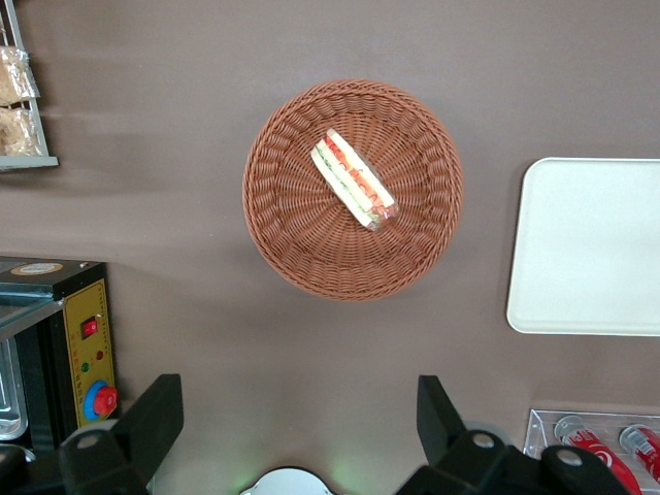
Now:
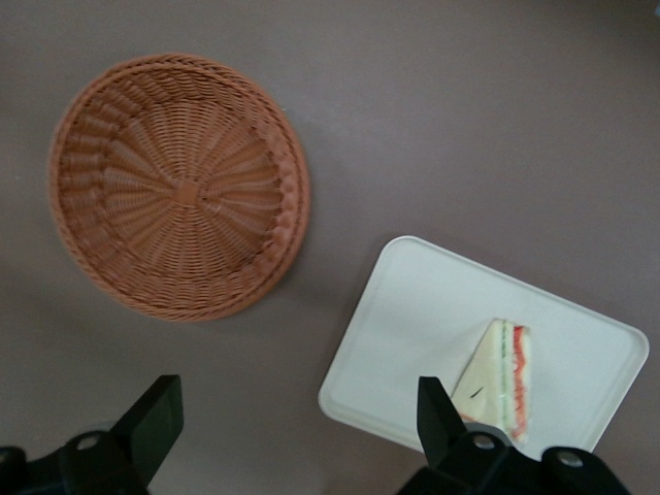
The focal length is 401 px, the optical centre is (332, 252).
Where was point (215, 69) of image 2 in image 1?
[349, 85]
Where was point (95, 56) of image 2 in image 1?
[237, 115]
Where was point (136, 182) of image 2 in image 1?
[305, 201]
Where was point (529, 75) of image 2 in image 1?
out of view
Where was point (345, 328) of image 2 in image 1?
[511, 256]
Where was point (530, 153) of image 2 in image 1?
[633, 40]
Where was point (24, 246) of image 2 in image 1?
[233, 286]
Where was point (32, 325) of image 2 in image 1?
[259, 344]
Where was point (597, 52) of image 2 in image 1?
out of view
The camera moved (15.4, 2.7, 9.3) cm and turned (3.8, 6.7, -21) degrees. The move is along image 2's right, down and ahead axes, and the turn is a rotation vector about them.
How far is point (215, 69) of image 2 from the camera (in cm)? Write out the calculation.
Same point in image 1: (349, 85)
Lens distortion: small
With the camera's turn undone = (349, 85) rotated by (-3.8, -6.7, 21) degrees = (356, 124)
Parallax in x = 356 − 215 = 141 px
Pixels from centre = 356 − 332 = 24 px
Depth = (focal length × move right − pixels from centre × move ahead) ÷ parallax = (401 × 15.4 − 24 × 9.3) ÷ 141 = (6175.4 − 223.2) ÷ 141 = 5952.2 ÷ 141 = 42.2 cm
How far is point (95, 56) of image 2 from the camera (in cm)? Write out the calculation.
Same point in image 1: (237, 115)
Lens distortion: small
With the camera's turn undone = (237, 115) rotated by (-3.8, -6.7, 21) degrees = (242, 107)
Parallax in x = 242 − 95 = 147 px
Pixels from centre = 242 − 332 = -90 px
Depth = (focal length × move right − pixels from centre × move ahead) ÷ parallax = (401 × 15.4 − (-90) × 9.3) ÷ 147 = (6175.4 − (-837)) ÷ 147 = 7012.4 ÷ 147 = 47.7 cm
